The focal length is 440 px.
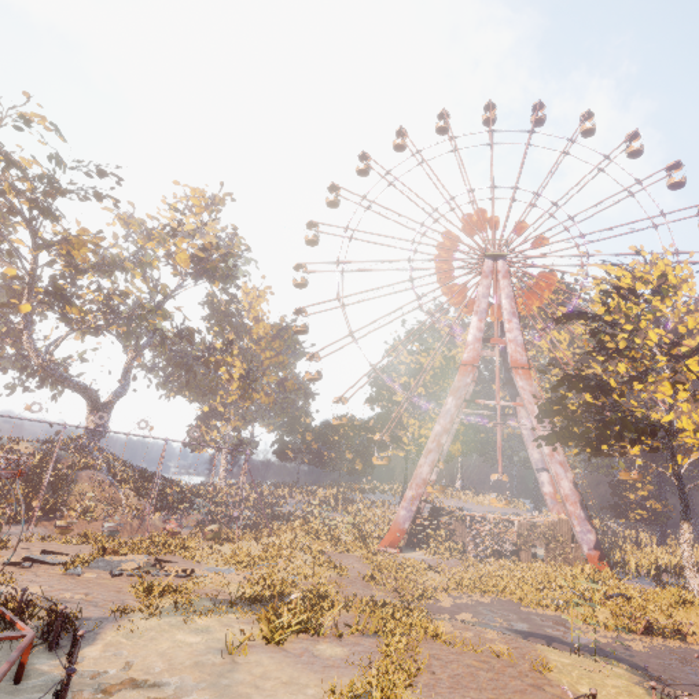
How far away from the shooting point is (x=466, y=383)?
124 feet

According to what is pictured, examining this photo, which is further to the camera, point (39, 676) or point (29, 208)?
point (29, 208)

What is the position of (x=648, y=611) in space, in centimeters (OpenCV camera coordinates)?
(1420, 1235, 2062)

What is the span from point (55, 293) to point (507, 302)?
36.7 metres

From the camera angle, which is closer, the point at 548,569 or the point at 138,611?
the point at 138,611

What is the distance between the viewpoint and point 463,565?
30.8m

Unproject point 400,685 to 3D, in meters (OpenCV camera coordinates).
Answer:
(1.22, 7.72, 10.51)

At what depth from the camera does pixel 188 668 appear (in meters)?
11.0

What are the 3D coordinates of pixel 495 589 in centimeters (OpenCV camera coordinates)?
(831, 1349, 2508)

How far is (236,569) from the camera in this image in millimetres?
22560

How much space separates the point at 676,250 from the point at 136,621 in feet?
158

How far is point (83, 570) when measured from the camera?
775 inches

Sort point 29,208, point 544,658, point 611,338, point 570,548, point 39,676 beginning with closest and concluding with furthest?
point 39,676, point 544,658, point 611,338, point 29,208, point 570,548

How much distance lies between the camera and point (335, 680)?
10482mm

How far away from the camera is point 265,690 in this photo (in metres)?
10.3

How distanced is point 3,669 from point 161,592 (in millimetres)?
9186

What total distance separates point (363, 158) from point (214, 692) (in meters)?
53.1

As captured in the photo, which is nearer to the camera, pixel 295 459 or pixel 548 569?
pixel 548 569

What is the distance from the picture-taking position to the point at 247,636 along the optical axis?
11.9 metres

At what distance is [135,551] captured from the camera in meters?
22.9

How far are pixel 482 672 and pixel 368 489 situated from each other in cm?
5984

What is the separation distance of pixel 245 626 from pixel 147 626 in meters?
2.72

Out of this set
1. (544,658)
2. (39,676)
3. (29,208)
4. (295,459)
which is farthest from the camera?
(295,459)
